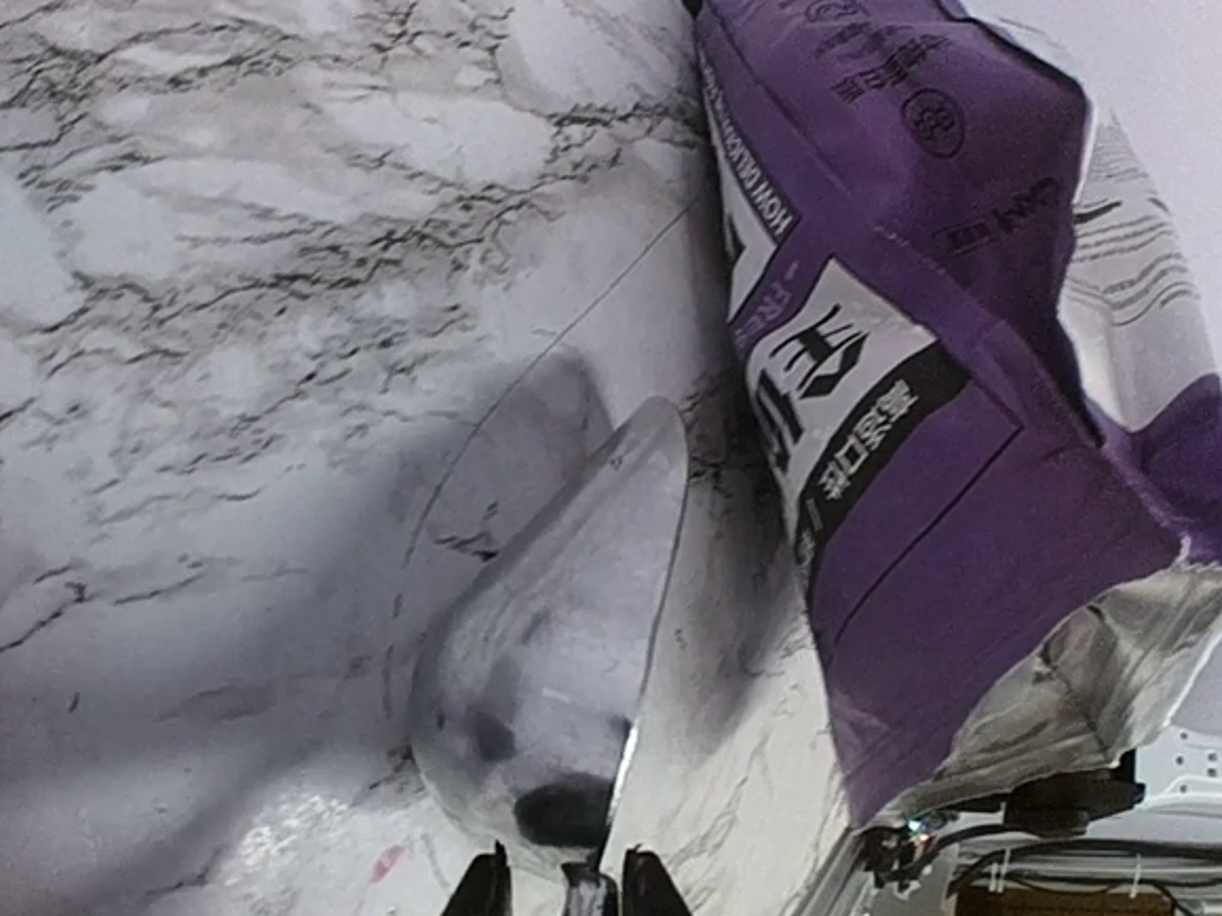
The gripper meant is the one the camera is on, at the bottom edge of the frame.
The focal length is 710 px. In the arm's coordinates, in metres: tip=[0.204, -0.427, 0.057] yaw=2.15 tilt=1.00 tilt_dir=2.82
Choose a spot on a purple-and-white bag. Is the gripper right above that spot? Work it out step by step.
Purple-and-white bag: at (965, 319)
Where the gripper would land: (373, 817)
Error right in the image ≈ 0.092 m
Error up in the image ≈ 0.102 m
Image right, in the arm's axes = (cos(yaw), sin(yaw)) = (cos(2.15), sin(2.15)) = (-0.547, 0.837)
Image up, in the arm's axes = (-sin(yaw), cos(yaw)) = (-0.837, -0.547)
Move = error right × image right + error up × image up = 0.092 × (-0.547, 0.837) + 0.102 × (-0.837, -0.547) = (-0.136, 0.021) m
New position = tip + move = (0.204, -0.427) + (-0.136, 0.021) = (0.068, -0.406) m
Length of the move = √((-0.136)² + 0.021²) = 0.138 m
Lined up (within 0.02 m)? 0.138 ≥ 0.02, so no
